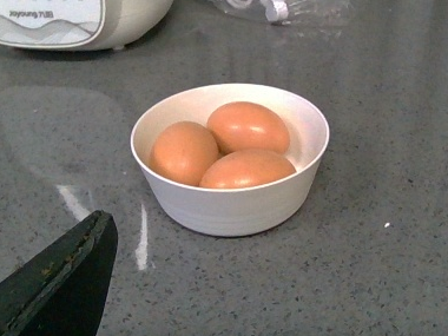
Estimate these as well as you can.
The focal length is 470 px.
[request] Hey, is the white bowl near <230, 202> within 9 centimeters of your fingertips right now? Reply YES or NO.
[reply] NO
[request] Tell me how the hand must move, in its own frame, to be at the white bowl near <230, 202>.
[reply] left 2.4 centimeters, down 8.7 centimeters and forward 11.1 centimeters
